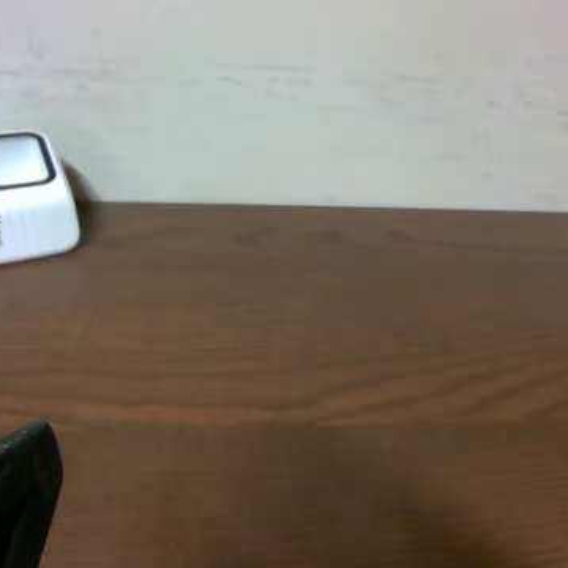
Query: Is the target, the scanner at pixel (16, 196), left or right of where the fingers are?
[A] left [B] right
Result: [A]
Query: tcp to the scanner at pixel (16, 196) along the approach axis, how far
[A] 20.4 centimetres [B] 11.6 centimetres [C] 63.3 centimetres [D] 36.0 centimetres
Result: [D]
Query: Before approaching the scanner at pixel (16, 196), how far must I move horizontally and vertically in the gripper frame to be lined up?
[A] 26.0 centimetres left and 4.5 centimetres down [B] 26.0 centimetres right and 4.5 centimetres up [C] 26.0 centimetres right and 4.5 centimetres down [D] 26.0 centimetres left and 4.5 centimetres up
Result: [A]
